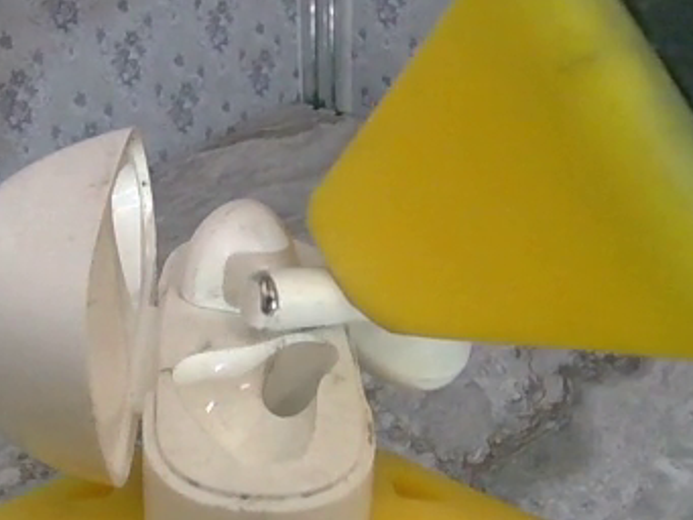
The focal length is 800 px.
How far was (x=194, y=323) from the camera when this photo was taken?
0.077 m

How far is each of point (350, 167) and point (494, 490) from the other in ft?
1.198

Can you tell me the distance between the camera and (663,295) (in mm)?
56

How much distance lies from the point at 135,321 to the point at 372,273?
0.89 inches

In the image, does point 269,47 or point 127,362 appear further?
point 269,47

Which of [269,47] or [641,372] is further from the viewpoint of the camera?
[269,47]

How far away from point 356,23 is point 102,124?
0.320 metres

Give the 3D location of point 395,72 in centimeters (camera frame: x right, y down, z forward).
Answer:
(5.0, -19.9, 84.7)

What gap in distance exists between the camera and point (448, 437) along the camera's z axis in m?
0.435

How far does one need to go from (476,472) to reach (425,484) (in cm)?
35.2

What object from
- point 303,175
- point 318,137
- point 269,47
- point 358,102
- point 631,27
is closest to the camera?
point 631,27

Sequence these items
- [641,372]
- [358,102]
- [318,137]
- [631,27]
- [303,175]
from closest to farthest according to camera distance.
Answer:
[631,27] → [641,372] → [303,175] → [318,137] → [358,102]

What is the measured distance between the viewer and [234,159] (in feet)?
2.353

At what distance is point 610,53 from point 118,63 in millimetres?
656

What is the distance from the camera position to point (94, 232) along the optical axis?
6.5 cm

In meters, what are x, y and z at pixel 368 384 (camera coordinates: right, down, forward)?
(0.011, 0.070, 0.464)

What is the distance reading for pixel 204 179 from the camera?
2.246 ft

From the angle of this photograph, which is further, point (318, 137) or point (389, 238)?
point (318, 137)

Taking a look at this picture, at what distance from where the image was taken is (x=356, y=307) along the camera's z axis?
8.0cm

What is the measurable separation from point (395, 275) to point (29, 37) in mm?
582

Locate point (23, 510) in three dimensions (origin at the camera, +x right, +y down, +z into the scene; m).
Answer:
(-0.029, 0.023, 0.070)

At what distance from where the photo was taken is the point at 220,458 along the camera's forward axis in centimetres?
6.4

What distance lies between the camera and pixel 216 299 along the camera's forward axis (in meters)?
0.080
